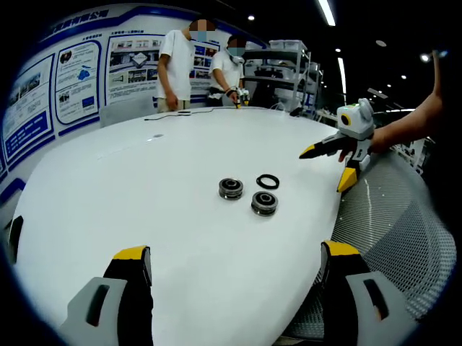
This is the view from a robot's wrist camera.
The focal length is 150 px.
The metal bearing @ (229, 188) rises two centimetres from the table.
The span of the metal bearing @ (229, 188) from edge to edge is four centimetres.
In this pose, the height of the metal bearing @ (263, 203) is two centimetres.
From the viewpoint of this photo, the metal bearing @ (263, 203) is twenty-three centimetres away.
